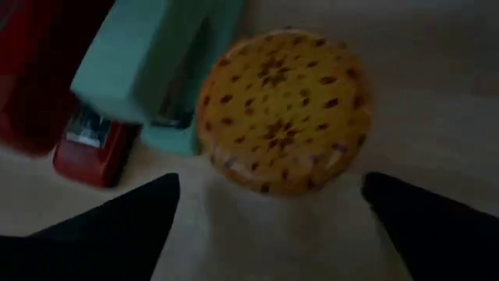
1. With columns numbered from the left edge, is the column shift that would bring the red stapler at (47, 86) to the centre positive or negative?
Positive
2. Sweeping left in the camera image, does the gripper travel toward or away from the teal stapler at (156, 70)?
Toward
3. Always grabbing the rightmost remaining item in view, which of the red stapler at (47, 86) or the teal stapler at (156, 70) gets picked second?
The red stapler
